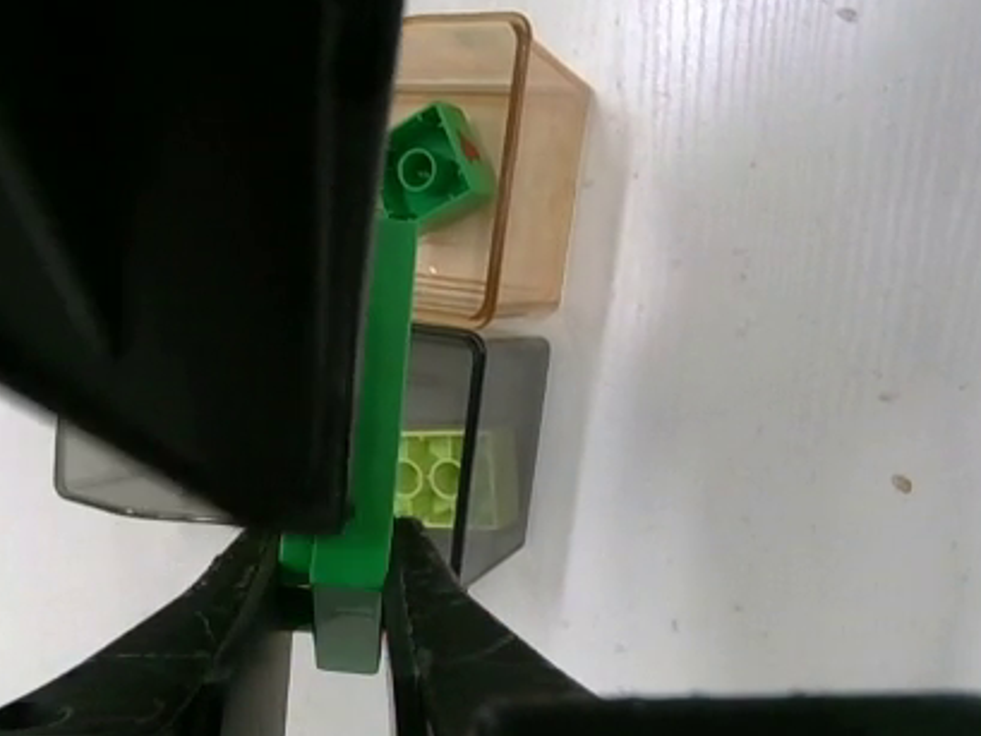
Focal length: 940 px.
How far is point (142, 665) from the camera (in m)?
0.086
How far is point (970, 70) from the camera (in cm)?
24.0
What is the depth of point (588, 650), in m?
0.310
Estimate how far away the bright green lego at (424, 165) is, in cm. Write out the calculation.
True size: about 3.5 cm
Edges: (403, 120), (451, 220)
Size in pixels = sqrt((451 - 403)^2 + (220 - 120)^2) = 111 px
Distance from the camera = focal length * true size / size in pixels = 940 * 3.5 / 111 = 29.6 cm
